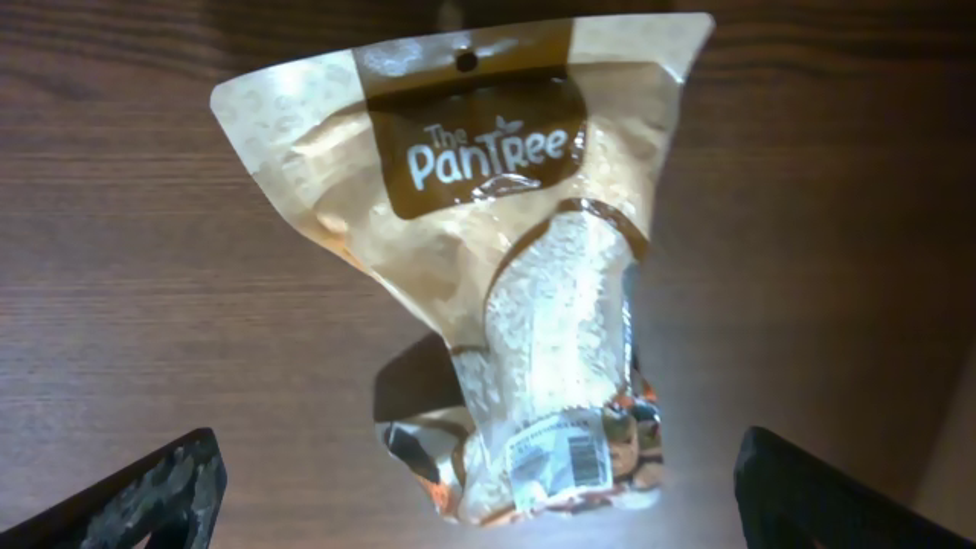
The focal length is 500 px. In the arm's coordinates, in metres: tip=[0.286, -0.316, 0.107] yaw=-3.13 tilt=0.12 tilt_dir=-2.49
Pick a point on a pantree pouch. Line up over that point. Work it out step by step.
Pantree pouch: at (504, 290)
Going straight down, the gripper lands at: (462, 298)
Gap right in the picture: about 0.014 m
Gap up in the picture: about 0.000 m
Picture right, in the arm's axes = (cos(yaw), sin(yaw)) = (cos(-3.13), sin(-3.13)) = (-1.000, -0.012)
Picture up, in the arm's axes = (-sin(yaw), cos(yaw)) = (0.012, -1.000)
Move = gap right * picture right + gap up * picture up = 0.014 * (-1.000, -0.012) + 0.000 * (0.012, -1.000) = (-0.014, 0.000) m
Goal = tip + move = (0.286, -0.316) + (-0.014, 0.000) = (0.272, -0.316) m
Length of the move = sqrt((-0.014)^2 + 0.000^2) = 0.014 m
Already lined up (within 0.02 m)? 0.014 < 0.02, so yes
